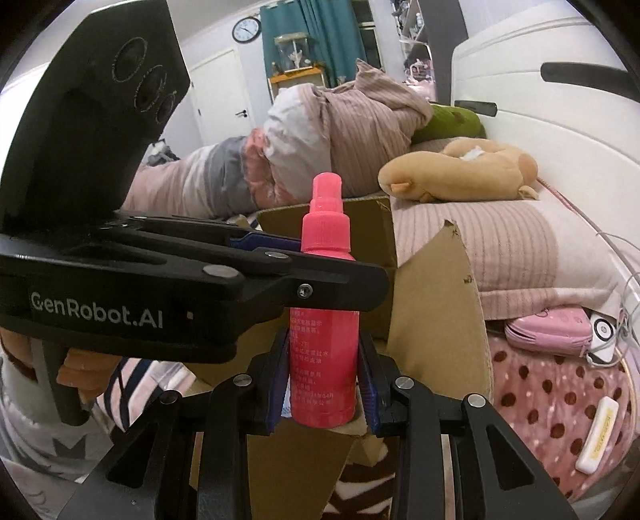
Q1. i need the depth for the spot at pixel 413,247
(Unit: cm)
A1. 30.2 cm

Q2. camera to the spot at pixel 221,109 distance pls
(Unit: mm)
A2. 2669 mm

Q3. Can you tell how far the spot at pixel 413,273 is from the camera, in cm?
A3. 18.2 cm

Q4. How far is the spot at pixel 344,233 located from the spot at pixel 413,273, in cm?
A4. 9.7 cm

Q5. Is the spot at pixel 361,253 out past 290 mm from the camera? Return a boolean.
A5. false

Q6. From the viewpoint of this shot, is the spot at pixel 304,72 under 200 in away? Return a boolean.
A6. true

